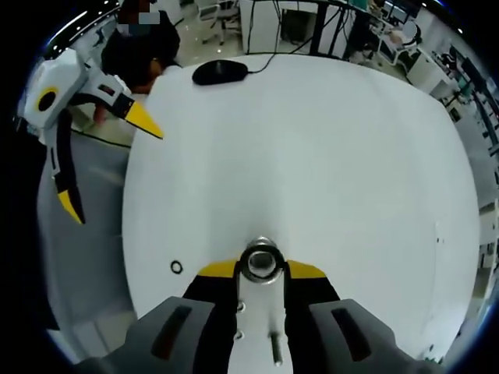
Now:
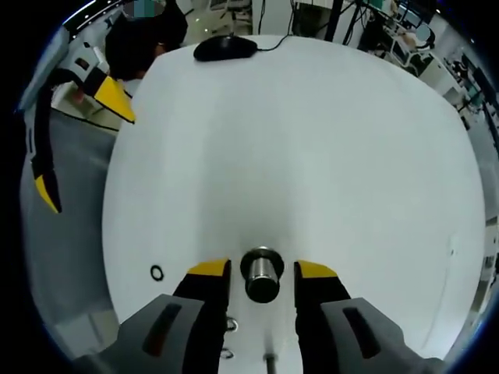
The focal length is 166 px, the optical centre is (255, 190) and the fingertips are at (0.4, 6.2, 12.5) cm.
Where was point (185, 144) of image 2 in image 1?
[192, 160]
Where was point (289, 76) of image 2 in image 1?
[277, 96]
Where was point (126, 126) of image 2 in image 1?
[137, 143]
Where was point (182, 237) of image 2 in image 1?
[195, 237]
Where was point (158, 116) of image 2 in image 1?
[167, 135]
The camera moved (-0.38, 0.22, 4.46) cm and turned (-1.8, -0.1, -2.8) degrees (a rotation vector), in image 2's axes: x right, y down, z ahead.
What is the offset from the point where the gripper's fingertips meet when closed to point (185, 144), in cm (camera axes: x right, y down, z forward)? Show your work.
In image 1: (192, 160)
Lens distortion: too large to triangulate
Depth by eye ≈ 17.1 cm
Right of the camera ≈ -7.9 cm
Down from the camera ≈ -5.3 cm
Offset = (right, down, depth) − fingertips = (-7.9, -5.3, 17.1) − (0.4, 6.2, 12.5) = (-8.3, -11.5, 4.6) cm
Is that point where the fingertips would close? no
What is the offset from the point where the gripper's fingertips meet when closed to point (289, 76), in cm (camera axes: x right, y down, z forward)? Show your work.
In image 1: (277, 96)
Lens distortion: too large to triangulate
Depth by eye ≈ 19.2 cm
Right of the camera ≈ 4.9 cm
Down from the camera ≈ -16.3 cm
Offset = (right, down, depth) − fingertips = (4.9, -16.3, 19.2) − (0.4, 6.2, 12.5) = (4.5, -22.5, 6.7) cm
Is that point where the fingertips would close? no
